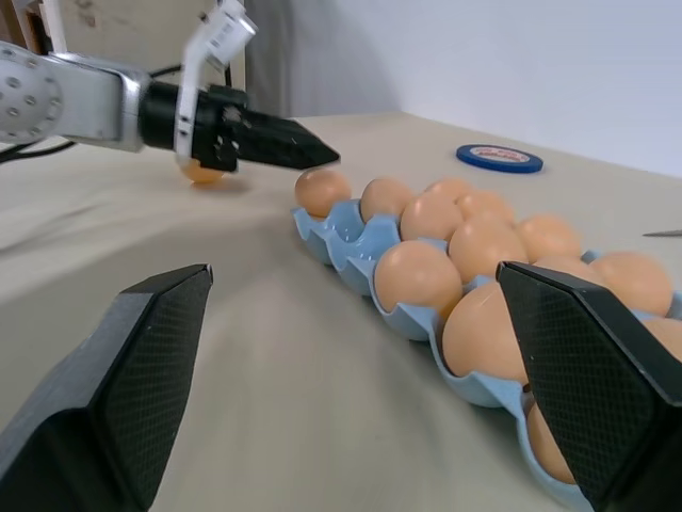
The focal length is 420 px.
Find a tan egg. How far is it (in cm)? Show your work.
Position in the image: (416, 274)
Edges: (375, 273), (461, 283)
Size in the image = √((461 - 375)² + (283 - 273)²) = 87 px
Physical size ≈ 4.2 cm
Distance from the camera = focal length × physical size / size in the image = 420 × 4.2 / 87 = 20.3 cm
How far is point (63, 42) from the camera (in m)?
0.847
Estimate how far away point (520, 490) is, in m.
0.145
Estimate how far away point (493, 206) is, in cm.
28.0
